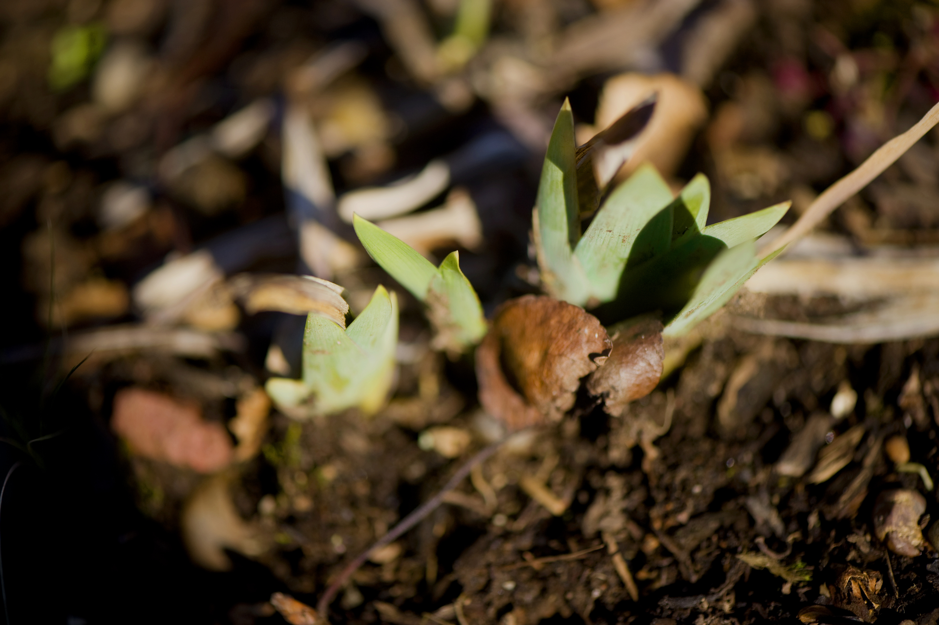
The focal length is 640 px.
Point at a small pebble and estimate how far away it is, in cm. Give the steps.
Location: (900, 521)
Endpoints: (894, 490), (906, 554)
Span in the image = √((906 − 894)² + (554 − 490)²) = 65 px
Real span ≈ 1.3 cm
Distance from the camera = focal length × real span ÷ span in the image = 640 × 1.3 ÷ 65 = 12.8 cm
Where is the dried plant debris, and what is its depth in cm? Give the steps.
Location: (537, 358)
Endpoints: (489, 412), (582, 309)
Span in the image = √((582 − 489)² + (412 − 309)²) = 139 px
Real span ≈ 2.9 cm
Distance from the camera = focal length × real span ÷ span in the image = 640 × 2.9 ÷ 139 = 13.4 cm
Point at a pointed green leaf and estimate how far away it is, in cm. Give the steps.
Location: (559, 214)
Endpoints: (560, 298), (564, 101)
Span in the image = √((564 − 560)² + (298 − 101)²) = 197 px
Real span ≈ 4.0 cm
Distance from the camera = focal length × real span ÷ span in the image = 640 × 4.0 ÷ 197 = 13.0 cm
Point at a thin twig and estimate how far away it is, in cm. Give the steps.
Location: (403, 526)
Endpoints: (316, 605), (502, 440)
Span in the image = √((502 − 316)² + (605 − 440)²) = 249 px
Real span ≈ 5.8 cm
Distance from the camera = focal length × real span ÷ span in the image = 640 × 5.8 ÷ 249 = 14.9 cm
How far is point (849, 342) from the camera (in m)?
0.160
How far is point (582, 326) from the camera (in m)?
0.127
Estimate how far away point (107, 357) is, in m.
0.190
